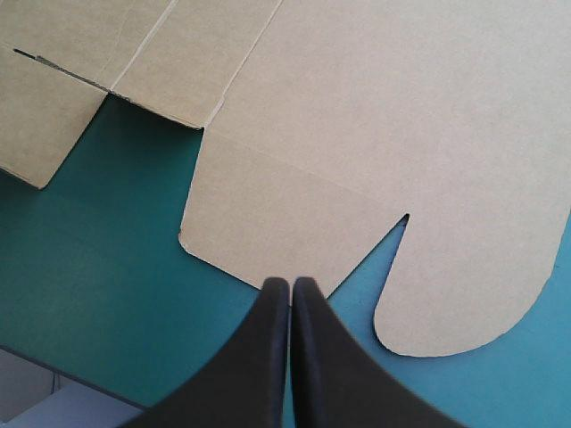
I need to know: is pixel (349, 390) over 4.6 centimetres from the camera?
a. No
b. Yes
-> b
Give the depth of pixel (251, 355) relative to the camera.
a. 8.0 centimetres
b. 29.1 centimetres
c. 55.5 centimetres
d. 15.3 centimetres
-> a
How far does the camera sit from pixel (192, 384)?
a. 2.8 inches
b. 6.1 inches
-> a
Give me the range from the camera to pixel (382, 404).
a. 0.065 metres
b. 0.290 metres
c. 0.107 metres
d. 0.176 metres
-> a
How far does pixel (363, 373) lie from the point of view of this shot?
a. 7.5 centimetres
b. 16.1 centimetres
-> a
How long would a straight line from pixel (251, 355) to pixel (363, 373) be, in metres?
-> 0.020 metres
